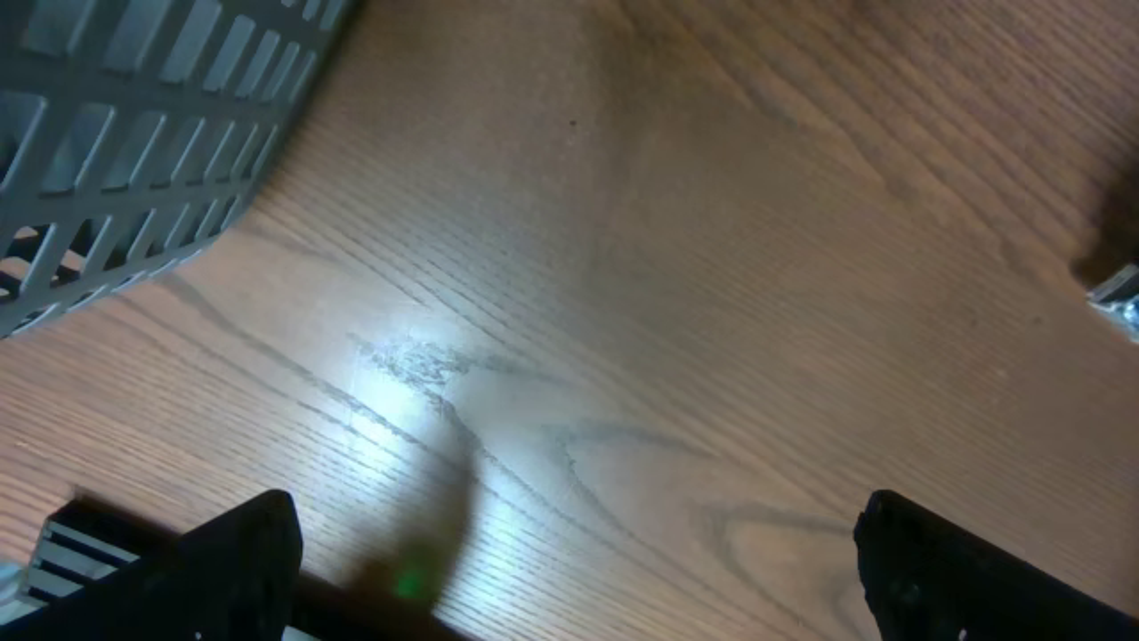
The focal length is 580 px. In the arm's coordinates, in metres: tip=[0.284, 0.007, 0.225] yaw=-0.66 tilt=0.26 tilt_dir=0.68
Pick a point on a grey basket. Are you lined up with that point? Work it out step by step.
Grey basket: pixel (155, 86)
Spot straight below the gripper: (546, 295)
Offset right in the picture ≈ -0.111 m
Offset up in the picture ≈ 0.082 m
Picture right, in the arm's axes = (cos(yaw), sin(yaw)) = (cos(-0.66), sin(-0.66)) = (0.790, -0.613)
Picture up, in the arm's axes = (-sin(yaw), cos(yaw)) = (0.613, 0.790)
Move = offset right * picture right + offset up * picture up = -0.111 * (0.790, -0.613) + 0.082 * (0.613, 0.790) = (-0.037, 0.133) m
Target = tip + move = (0.284, 0.007) + (-0.037, 0.133) = (0.247, 0.140) m
Length of the move = sqrt((-0.037)^2 + 0.133^2) = 0.138 m
Lined up (within 0.02 m)? 0.138 >= 0.02, so no
